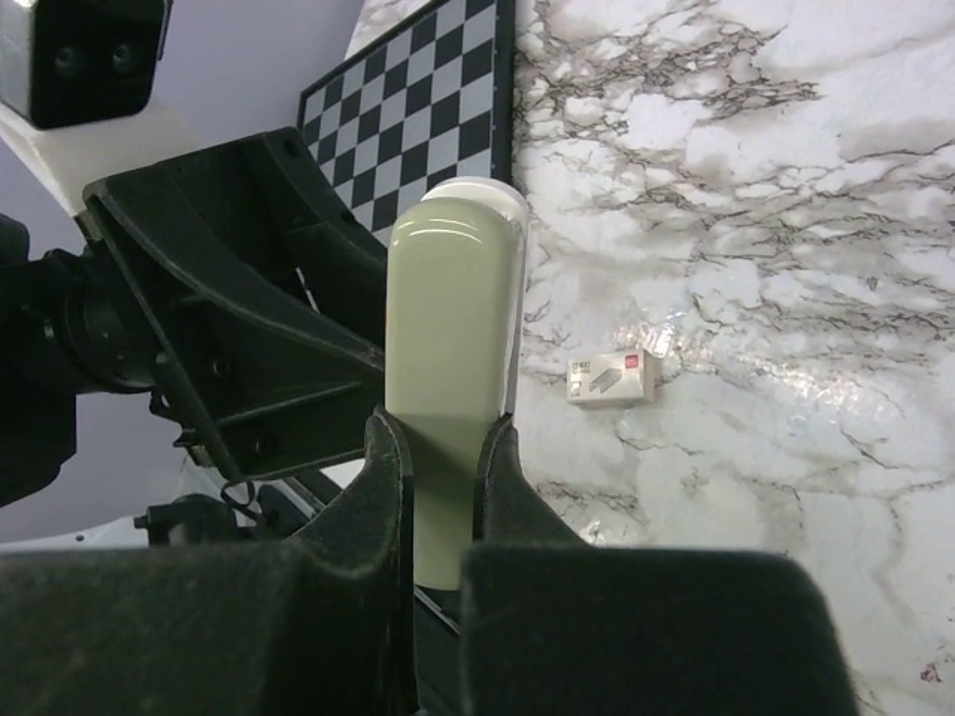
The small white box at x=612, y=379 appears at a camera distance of 0.367 m.
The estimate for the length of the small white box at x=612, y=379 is 0.056 m.
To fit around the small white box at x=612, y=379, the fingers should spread 0.031 m.
